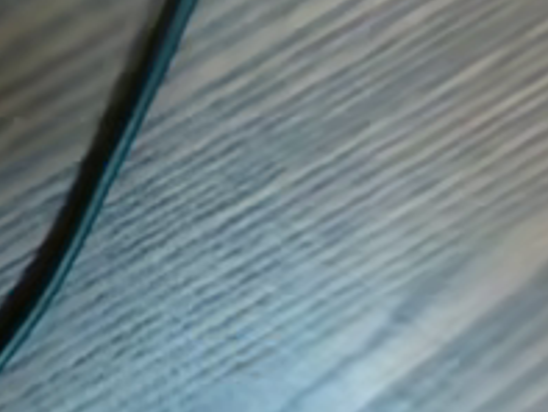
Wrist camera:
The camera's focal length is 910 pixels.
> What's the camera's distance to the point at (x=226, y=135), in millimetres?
149 mm, roughly.
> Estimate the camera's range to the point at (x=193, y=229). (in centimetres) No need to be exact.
The point at (x=193, y=229) sits about 15 cm away.
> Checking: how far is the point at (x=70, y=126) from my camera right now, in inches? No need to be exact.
6 in.
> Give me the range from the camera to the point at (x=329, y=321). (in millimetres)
165 mm or so.
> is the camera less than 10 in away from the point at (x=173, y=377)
yes
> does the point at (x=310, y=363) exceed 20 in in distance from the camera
no
